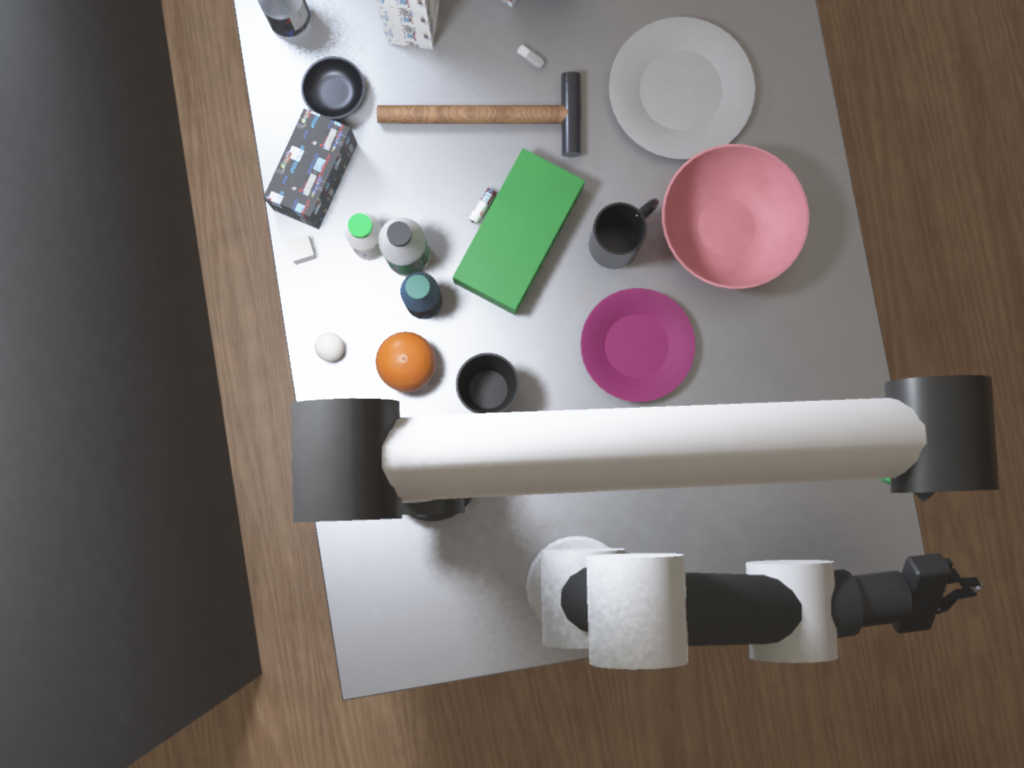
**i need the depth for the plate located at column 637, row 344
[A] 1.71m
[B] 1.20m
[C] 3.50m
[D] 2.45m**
A

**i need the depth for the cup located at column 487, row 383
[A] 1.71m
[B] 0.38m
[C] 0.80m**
A

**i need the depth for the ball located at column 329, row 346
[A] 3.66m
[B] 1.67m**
B

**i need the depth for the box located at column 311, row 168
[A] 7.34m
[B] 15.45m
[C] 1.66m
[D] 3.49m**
C

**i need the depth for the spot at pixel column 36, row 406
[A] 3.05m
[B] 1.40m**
B

